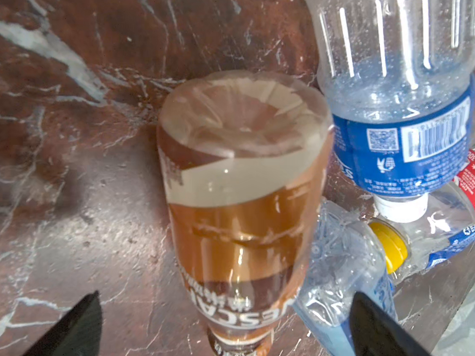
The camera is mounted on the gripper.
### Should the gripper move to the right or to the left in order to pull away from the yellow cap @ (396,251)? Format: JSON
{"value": "left"}

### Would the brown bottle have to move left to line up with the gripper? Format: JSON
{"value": true}

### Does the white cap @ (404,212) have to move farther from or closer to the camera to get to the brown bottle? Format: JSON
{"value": "closer"}

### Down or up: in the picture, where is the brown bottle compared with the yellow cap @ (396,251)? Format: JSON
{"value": "up"}

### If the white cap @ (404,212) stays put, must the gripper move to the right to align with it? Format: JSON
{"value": true}

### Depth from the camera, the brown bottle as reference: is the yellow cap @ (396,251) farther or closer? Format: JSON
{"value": "farther"}

